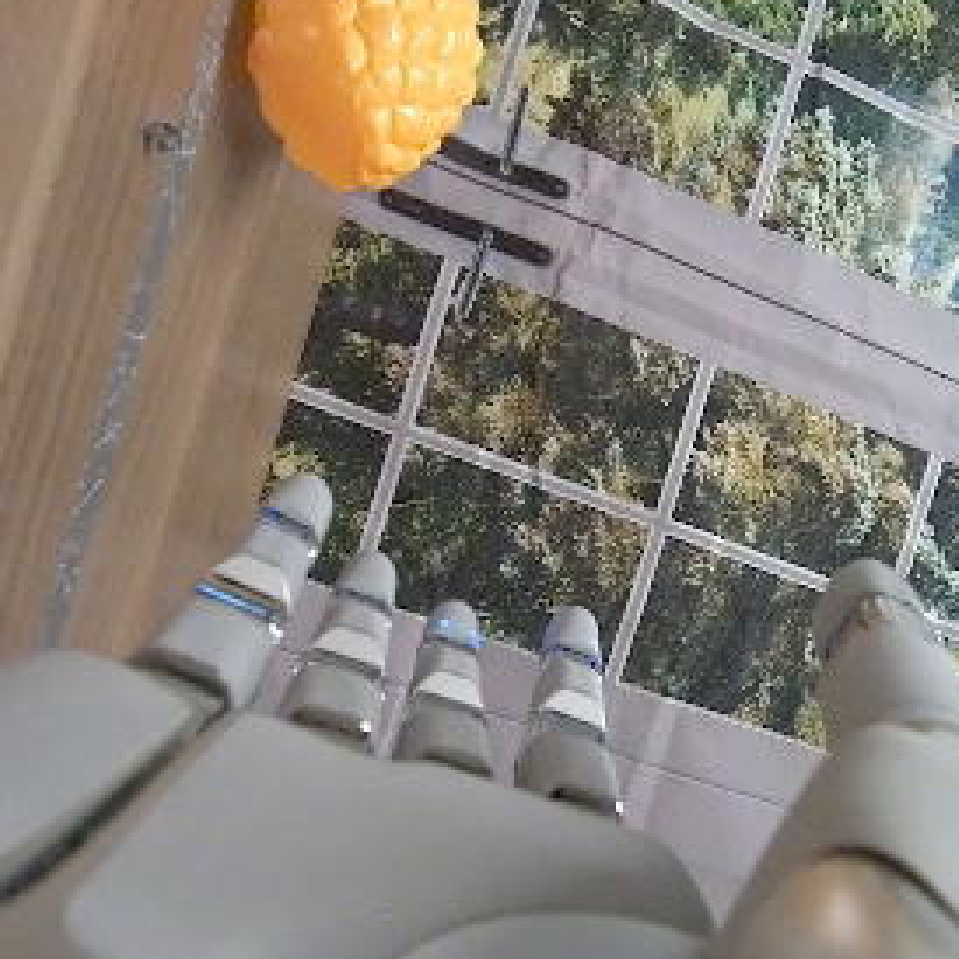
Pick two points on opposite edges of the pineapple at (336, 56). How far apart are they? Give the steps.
Physical size ≈ 9.3 cm
Edge pixels: (246, 56), (481, 56)
Size in the image = 481 − 246 = 235 px
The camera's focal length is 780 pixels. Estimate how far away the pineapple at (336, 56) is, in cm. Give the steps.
Distance = focal length × physical size / size in the image = 780 × 9.3 / 235 = 30.9 cm
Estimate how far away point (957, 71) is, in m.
0.590
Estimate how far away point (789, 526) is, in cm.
59.5
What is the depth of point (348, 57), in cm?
28.9
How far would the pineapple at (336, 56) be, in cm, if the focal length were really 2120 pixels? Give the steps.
Distance = focal length × physical size / size in the image = 2120 × 9.3 / 235 = 83.9 cm
